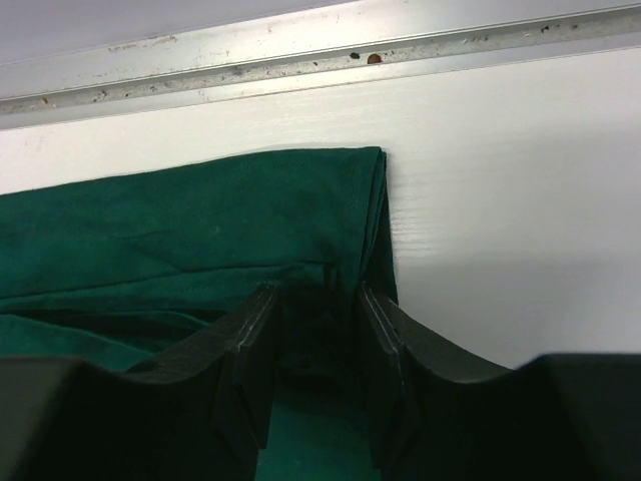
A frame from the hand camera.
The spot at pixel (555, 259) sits 5.3 in from the camera.
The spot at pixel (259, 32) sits 7.3 in from the camera.
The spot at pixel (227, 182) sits 6.3 in from the camera.
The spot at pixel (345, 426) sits 5.8 in from the camera.
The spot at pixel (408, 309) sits 5.8 in from the camera.
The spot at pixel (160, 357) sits 3.1 in from the camera.
